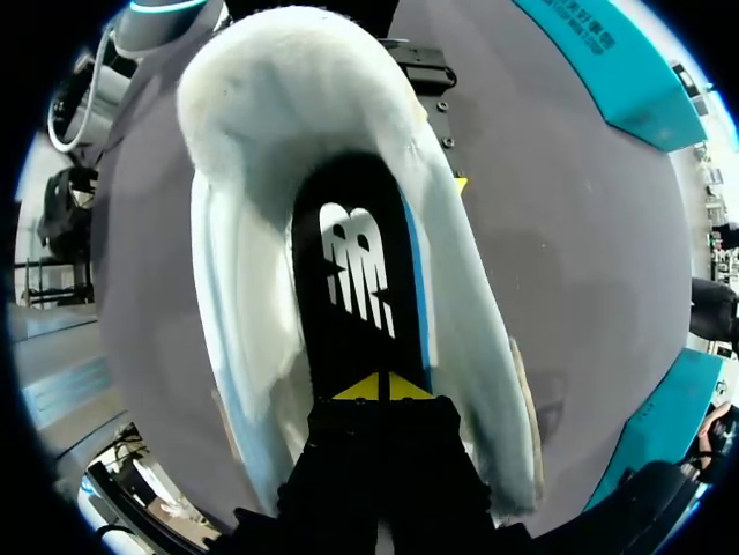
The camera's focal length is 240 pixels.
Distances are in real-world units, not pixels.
What's the length of the vector from the spot at 582,259 to the spot at 443,120? Tell me briefly. -> Close to 15.6 cm.
Measure the spot at 517,266 to the spot at 498,131, straight line. Answer in a sentence. -> It comes to 10.2 cm.
The spot at 549,153 and the spot at 568,204: distance? Answer in a sentence. -> It comes to 4.5 cm.
I'm checking: the spot at 443,120 further than 4 cm from the camera? (Y/N) -> Y
